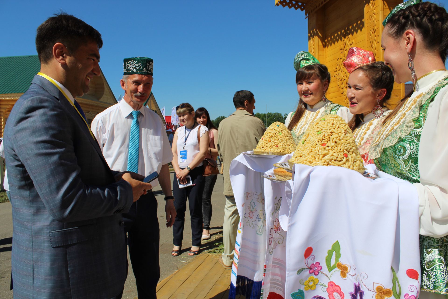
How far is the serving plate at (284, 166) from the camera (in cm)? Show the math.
Edges: (273, 164), (292, 171)
Actual span ≈ 10.9 cm
Apparent span = √((292 - 273)² + (171 - 164)²) = 20 px
Focal length ≈ 290 px
Depth = focal length × actual span / apparent span = 290 × 10.9 / 20 = 158.1 cm
